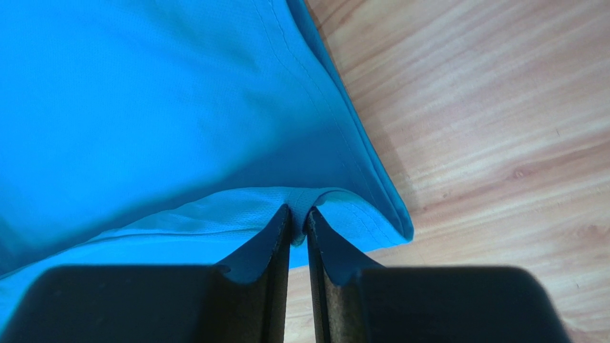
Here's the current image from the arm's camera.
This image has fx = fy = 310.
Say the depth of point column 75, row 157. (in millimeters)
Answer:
238mm
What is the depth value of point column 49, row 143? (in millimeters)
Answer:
236mm
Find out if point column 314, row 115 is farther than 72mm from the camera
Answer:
yep
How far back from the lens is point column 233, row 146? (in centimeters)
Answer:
20.1cm
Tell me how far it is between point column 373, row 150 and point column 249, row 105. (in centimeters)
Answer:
7.8cm
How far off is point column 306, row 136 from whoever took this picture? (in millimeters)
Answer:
184mm
